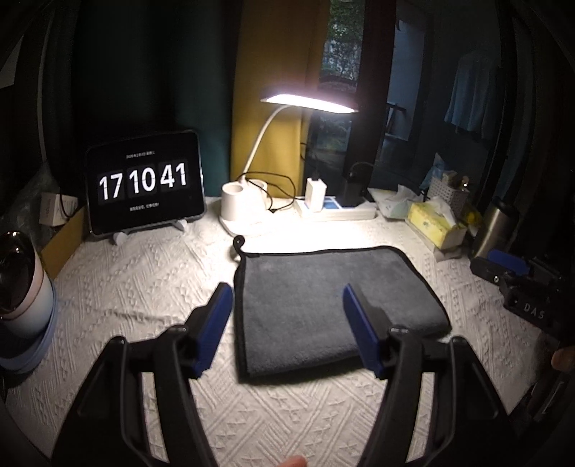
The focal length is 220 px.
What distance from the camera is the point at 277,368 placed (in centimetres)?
19.6

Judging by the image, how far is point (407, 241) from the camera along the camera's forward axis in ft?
1.46

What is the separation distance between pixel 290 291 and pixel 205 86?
40.1 centimetres

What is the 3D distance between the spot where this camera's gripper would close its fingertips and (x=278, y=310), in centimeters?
15.1

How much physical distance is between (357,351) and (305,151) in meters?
0.41

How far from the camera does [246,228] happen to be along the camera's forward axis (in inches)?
16.33

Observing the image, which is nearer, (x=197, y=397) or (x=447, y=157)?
(x=197, y=397)

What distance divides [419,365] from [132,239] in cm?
44.8

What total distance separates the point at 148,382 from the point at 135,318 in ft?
0.30

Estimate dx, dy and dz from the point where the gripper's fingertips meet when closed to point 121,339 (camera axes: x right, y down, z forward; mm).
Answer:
(-65, 8, -69)

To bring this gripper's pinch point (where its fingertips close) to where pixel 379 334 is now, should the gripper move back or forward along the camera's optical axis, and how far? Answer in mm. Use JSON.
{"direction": "back", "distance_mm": 58}

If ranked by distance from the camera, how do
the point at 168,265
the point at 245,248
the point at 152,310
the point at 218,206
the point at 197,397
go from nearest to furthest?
the point at 197,397, the point at 152,310, the point at 168,265, the point at 245,248, the point at 218,206

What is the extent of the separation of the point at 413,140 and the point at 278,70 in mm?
2210

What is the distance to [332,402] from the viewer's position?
7.01 inches

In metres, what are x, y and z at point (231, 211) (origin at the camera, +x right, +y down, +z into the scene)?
(-0.104, -0.039, 0.412)

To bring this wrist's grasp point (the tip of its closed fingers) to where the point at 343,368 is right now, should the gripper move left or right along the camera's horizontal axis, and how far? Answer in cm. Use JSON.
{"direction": "right", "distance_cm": 6.6}

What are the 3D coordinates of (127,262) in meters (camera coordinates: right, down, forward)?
(-0.267, 0.052, 0.299)

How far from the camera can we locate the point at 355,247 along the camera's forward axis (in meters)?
0.41

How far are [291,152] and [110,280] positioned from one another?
0.41m

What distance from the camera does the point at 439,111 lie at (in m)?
1.50

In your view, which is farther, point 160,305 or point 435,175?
point 435,175

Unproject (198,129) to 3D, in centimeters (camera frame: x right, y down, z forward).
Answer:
(-18.1, -21.4, 39.8)

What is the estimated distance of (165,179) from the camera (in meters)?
0.38

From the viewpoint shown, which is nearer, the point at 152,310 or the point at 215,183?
the point at 152,310

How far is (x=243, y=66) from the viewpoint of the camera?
0.32 m

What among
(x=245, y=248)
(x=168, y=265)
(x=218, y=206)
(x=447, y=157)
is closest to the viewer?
(x=168, y=265)

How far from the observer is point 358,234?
451 millimetres
